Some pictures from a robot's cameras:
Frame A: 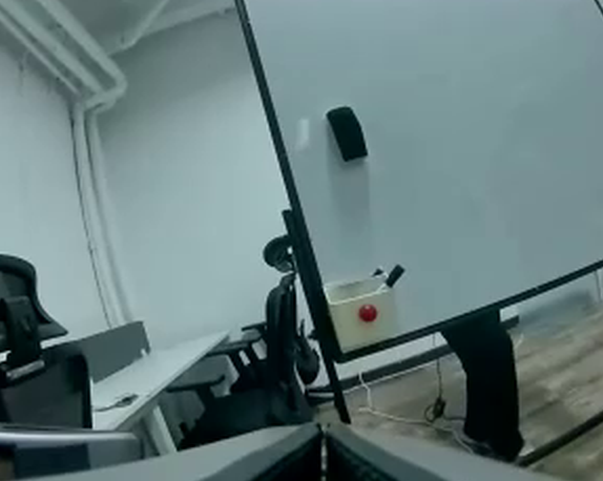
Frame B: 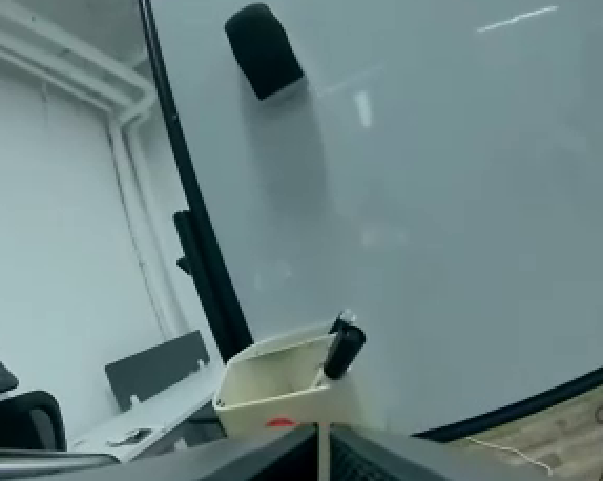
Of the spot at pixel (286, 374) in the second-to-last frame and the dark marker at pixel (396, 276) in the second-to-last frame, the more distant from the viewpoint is the spot at pixel (286, 374) in the second-to-last frame.
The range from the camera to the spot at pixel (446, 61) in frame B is 10.9 in.
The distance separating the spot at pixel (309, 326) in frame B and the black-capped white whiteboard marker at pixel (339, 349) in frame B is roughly 4.8 in.
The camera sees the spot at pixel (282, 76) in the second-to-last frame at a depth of 26.3 in.
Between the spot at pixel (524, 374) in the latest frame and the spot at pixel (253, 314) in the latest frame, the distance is 11.1 in.
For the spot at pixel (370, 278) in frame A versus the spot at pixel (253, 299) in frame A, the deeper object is the spot at pixel (253, 299) in frame A.
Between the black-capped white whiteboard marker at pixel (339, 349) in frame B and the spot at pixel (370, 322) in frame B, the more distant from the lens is the spot at pixel (370, 322) in frame B.
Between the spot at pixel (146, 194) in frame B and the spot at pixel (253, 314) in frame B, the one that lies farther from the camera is the spot at pixel (146, 194) in frame B.
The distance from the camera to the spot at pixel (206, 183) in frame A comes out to 96.3 in.
